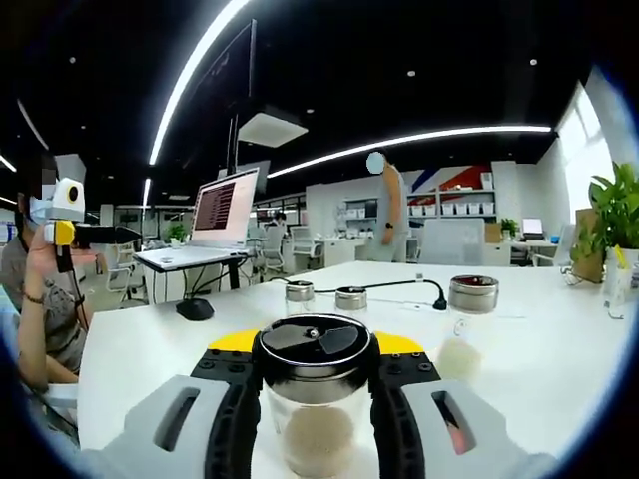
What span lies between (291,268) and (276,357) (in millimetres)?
4186

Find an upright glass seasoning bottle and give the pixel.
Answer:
[316, 424]

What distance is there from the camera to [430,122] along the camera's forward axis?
290.0 centimetres

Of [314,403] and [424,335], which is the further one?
[424,335]

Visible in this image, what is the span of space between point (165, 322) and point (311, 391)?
0.403 metres

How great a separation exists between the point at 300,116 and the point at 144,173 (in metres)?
3.893

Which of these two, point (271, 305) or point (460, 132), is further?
point (460, 132)

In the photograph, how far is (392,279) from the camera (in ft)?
2.274

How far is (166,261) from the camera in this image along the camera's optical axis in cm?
37.6

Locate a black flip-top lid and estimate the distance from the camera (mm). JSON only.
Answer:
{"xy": [318, 344], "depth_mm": 83}

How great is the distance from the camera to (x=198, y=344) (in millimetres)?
265

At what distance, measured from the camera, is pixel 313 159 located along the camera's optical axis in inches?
170.04

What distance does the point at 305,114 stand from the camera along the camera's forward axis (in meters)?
2.828

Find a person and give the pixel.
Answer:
[391,205]

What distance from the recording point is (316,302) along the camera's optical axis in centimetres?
49.7

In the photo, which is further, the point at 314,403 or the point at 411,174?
the point at 411,174

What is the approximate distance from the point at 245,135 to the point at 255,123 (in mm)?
436

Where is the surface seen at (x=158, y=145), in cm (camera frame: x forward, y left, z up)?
(264.2, 280.1, 164.9)

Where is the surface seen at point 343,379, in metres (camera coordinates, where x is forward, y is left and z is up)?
(0.070, -0.011, -0.056)

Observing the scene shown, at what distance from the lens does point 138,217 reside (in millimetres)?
3864
